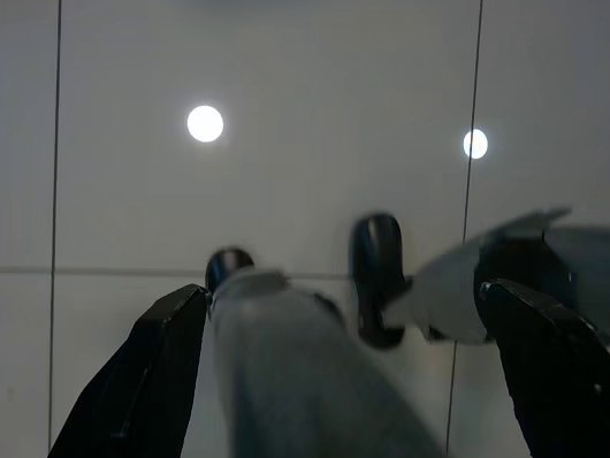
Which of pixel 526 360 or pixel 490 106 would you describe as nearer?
pixel 526 360

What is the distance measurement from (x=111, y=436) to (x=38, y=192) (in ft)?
2.046

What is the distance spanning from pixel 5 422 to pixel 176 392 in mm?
650

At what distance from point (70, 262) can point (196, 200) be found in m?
0.180

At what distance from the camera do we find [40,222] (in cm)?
60.1

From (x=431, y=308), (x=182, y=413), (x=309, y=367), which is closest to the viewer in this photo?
(x=182, y=413)

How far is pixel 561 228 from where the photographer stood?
0.969 feet

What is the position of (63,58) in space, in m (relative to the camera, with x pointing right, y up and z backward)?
(-0.298, 0.211, -0.576)

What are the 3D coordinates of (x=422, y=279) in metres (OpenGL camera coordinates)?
(0.123, -0.053, -0.492)

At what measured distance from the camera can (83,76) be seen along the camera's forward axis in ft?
1.914

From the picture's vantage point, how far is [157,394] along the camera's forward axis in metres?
0.079

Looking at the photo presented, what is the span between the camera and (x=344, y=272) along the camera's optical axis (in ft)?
2.202

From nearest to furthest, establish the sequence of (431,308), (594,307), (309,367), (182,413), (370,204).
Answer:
(182,413) → (309,367) → (594,307) → (431,308) → (370,204)

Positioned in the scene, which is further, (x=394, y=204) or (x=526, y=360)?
(x=394, y=204)

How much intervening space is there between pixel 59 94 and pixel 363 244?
0.441 m

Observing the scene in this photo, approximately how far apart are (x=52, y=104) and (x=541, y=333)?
65.8 centimetres

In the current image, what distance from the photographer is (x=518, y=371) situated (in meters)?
0.097

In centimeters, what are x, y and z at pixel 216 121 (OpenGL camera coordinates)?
(-11.8, 14.4, -62.8)

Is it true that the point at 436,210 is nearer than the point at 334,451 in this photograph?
No

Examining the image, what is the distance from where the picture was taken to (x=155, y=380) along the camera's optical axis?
0.261 ft

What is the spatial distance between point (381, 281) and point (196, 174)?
0.932 ft

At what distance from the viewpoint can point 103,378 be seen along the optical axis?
0.077 m

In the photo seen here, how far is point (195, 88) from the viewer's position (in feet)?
2.035
